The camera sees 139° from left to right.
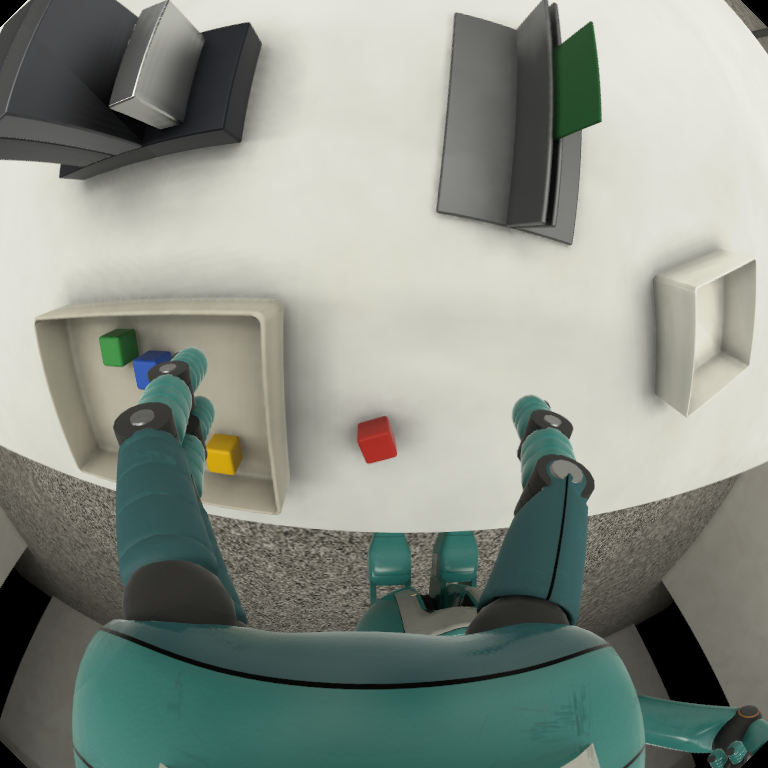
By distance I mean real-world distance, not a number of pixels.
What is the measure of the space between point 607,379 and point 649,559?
3.885 metres

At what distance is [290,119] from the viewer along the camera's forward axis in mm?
168

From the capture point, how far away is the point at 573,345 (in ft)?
0.837

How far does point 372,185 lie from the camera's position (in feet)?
0.641

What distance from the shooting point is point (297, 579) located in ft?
5.588

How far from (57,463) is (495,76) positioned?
0.704 metres

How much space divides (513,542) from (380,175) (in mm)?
229

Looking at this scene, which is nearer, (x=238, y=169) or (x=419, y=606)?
(x=238, y=169)

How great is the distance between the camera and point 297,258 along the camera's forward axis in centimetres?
21.5

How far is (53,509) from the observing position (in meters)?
1.490

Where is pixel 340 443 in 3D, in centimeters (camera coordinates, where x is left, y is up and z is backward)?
(4.0, -5.4, -28.3)

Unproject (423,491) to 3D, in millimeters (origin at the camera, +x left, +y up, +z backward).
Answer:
(-41, -112, -315)

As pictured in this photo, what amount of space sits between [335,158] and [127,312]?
187mm

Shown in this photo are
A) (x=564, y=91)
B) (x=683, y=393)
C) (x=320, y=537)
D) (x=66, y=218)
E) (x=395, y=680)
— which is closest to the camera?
(x=395, y=680)

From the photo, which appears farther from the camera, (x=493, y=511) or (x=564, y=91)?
(x=493, y=511)

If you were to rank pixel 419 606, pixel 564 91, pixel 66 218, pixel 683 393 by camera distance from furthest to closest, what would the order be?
pixel 419 606
pixel 683 393
pixel 66 218
pixel 564 91

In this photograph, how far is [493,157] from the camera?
183 mm

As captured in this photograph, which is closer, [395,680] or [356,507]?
[395,680]

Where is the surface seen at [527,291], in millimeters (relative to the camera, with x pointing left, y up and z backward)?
(-118, 76, -233)

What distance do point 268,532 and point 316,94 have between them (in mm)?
1767

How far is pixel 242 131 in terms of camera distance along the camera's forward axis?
16.5cm

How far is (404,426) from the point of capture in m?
0.279

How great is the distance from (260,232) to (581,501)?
0.802 ft
